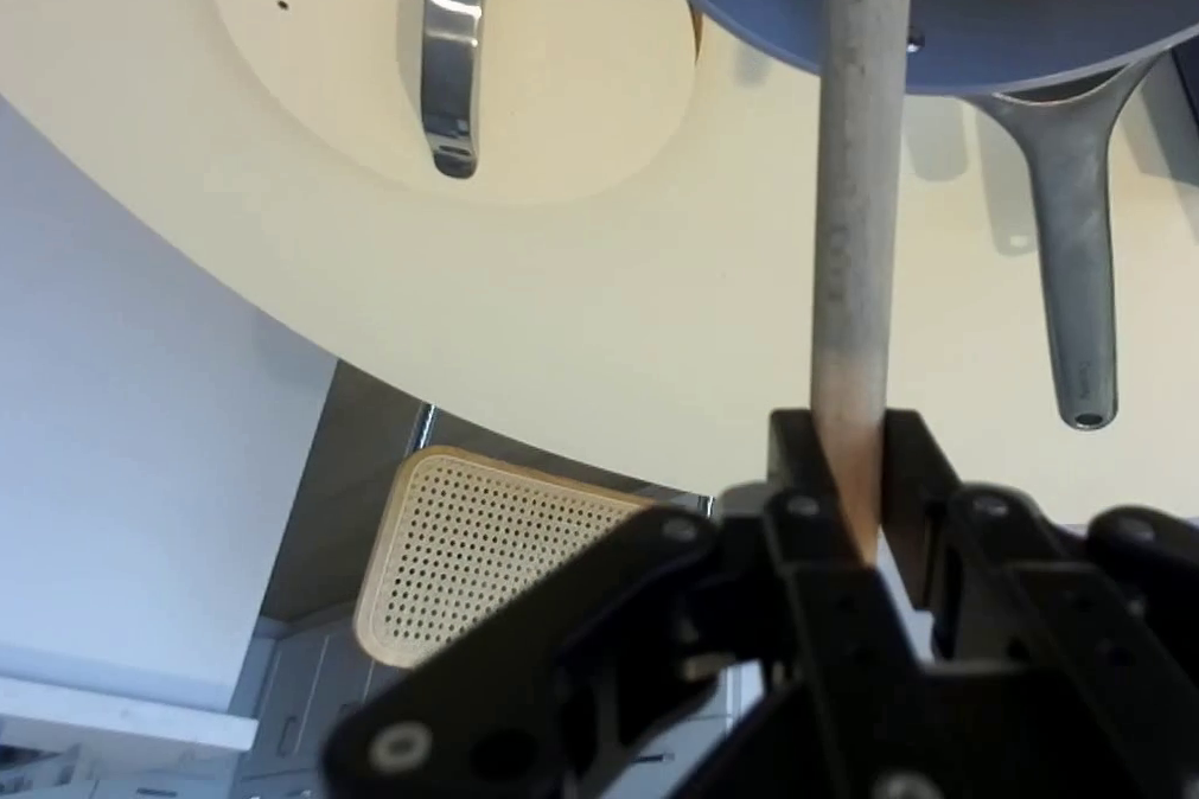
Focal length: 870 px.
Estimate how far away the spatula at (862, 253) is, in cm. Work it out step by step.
True size ≈ 1.3 cm
Edge pixels: (815, 250), (894, 255)
Size in the image = √((894 - 815)² + (255 - 250)²) = 79 px
Depth = focal length × true size / size in the image = 870 × 1.3 / 79 = 14.3 cm
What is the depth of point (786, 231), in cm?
48.6
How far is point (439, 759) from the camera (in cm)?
8.1
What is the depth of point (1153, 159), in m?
0.426
